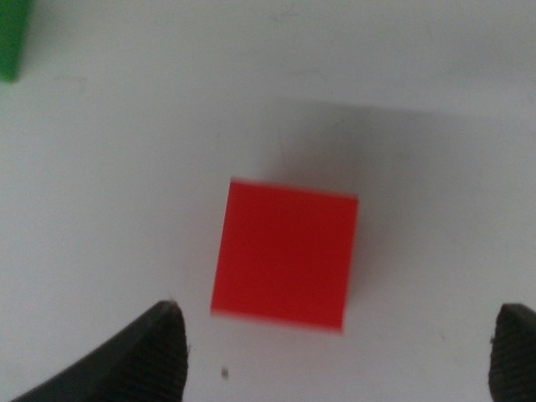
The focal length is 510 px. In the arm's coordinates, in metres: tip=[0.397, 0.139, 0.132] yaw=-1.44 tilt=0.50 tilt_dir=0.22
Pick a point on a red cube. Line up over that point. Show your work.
Red cube: pixel (286, 253)
Spot straight below the gripper: (338, 314)
Offset right in the picture ≈ -0.019 m
Offset up in the picture ≈ 0.022 m
Picture right, in the arm's axes = (cos(yaw), sin(yaw)) = (cos(-1.44), sin(-1.44)) = (0.130, -0.991)
Picture up, in the arm's axes = (-sin(yaw), cos(yaw)) = (0.991, 0.130)
Move = offset right · picture right + offset up · picture up = -0.019 · (0.130, -0.991) + 0.022 · (0.991, 0.130) = (0.019, 0.022) m
Goal = tip + move = (0.397, 0.139) + (0.019, 0.022) = (0.416, 0.161) m
Length of the move = √(0.019² + 0.022²) = 0.029 m
Already lined up (within 0.02 m)? 0.029 ≥ 0.02, so no
